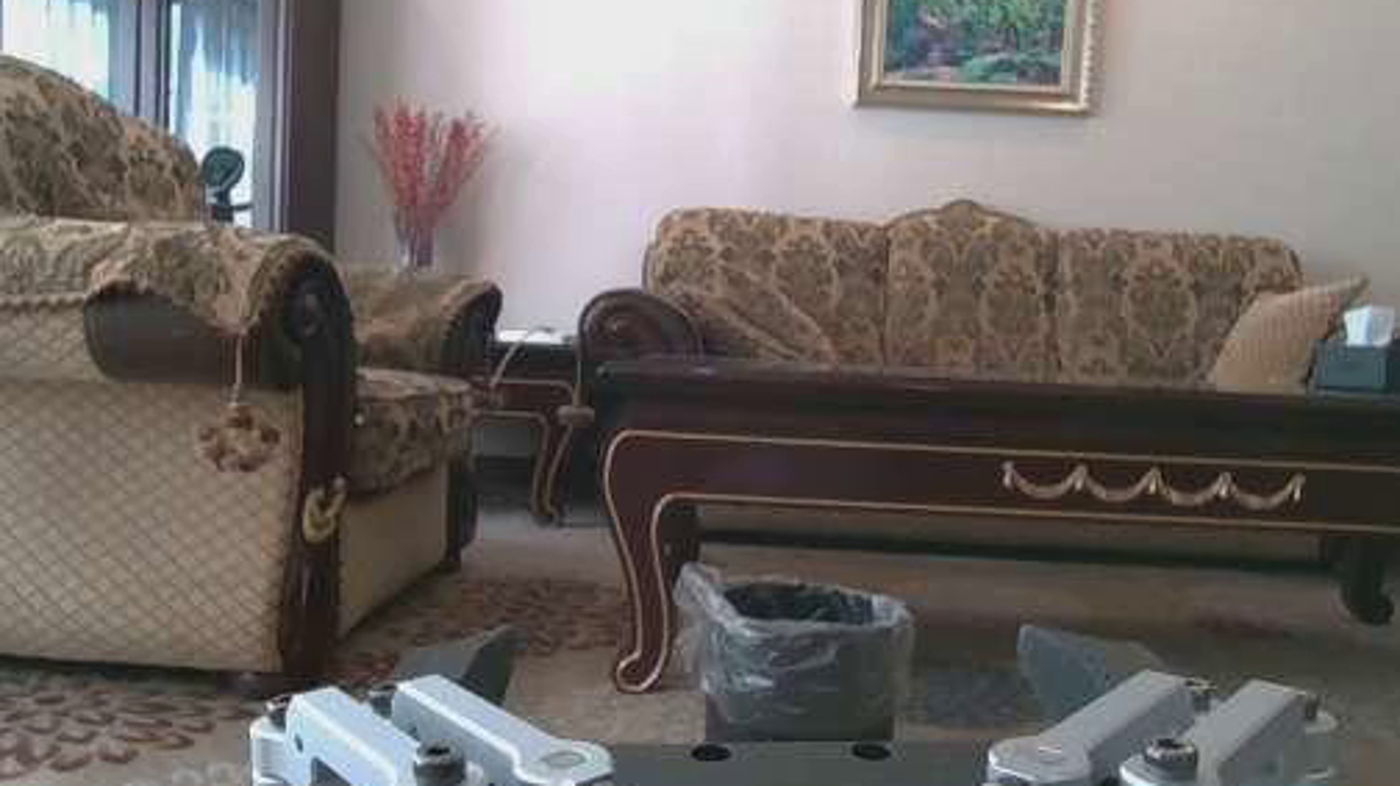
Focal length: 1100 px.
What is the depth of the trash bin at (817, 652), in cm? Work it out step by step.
True span ≈ 26.0 cm
Edges: (679, 652), (909, 652)
Apparent span = 909 - 679 = 230 px
Distance = focal length · true span / apparent span = 1100 · 26.0 / 230 = 124.3 cm
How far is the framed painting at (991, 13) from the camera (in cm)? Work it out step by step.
True span ≈ 76.2 cm
Edges: (865, 7), (1095, 18)
Apparent span = √((1095 - 865)² + (18 - 7)²) = 230 px
Distance = focal length · true span / apparent span = 1100 · 76.2 / 230 = 364.4 cm
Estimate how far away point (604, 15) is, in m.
3.69
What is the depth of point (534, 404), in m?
2.94
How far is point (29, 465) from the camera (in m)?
1.51
